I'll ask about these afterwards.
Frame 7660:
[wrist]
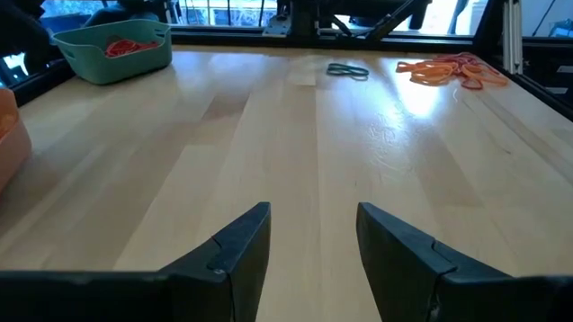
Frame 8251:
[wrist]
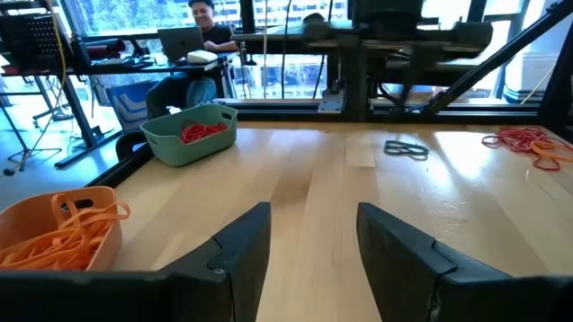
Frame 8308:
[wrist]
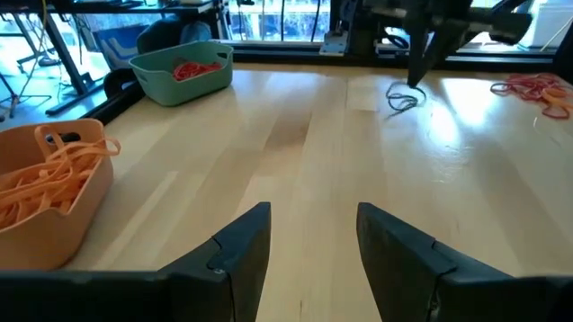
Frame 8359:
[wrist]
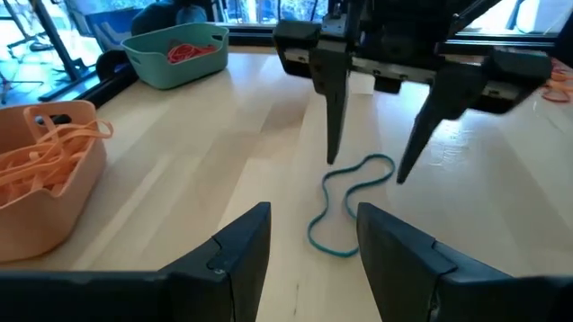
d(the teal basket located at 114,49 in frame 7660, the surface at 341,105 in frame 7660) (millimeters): 352
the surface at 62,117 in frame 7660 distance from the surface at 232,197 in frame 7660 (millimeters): 260
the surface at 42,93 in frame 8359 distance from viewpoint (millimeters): 2284
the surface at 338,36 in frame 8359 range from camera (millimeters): 186
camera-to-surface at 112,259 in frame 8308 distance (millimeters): 229
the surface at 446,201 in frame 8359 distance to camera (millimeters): 251
